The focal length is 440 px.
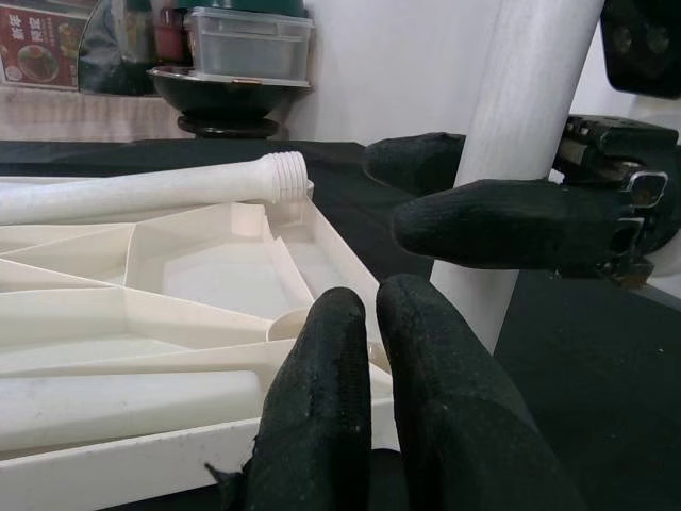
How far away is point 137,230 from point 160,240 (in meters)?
0.019

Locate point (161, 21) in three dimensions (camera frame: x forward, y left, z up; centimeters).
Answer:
(121.3, 52.5, 66.6)

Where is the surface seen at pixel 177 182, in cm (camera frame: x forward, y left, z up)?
(40.1, 15.8, 6.9)

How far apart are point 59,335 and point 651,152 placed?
0.305m

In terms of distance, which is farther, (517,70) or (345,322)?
(517,70)

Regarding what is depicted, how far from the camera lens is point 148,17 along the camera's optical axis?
1.191 meters

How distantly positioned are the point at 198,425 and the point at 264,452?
0.499 feet

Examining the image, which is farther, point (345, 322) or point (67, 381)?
point (67, 381)

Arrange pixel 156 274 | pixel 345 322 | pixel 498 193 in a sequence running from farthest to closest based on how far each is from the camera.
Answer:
pixel 156 274 > pixel 498 193 > pixel 345 322

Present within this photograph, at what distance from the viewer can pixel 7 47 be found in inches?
41.94

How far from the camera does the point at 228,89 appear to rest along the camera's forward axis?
980 mm

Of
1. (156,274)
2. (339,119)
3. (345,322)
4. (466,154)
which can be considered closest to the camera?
(345,322)

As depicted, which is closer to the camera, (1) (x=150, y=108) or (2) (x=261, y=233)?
(2) (x=261, y=233)

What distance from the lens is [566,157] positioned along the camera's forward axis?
17.1 centimetres

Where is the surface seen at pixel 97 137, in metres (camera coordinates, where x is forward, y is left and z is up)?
(1.191, 0.692, 0.331)

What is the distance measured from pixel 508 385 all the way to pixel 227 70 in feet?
3.476

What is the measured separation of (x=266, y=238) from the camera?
1.316ft

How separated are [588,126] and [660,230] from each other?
0.150 ft

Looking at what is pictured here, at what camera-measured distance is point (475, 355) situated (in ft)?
0.220

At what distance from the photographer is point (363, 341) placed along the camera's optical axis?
0.258 feet

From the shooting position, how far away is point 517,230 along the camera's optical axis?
0.414ft

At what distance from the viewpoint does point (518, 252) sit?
0.129 metres

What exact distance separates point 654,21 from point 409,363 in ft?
0.531
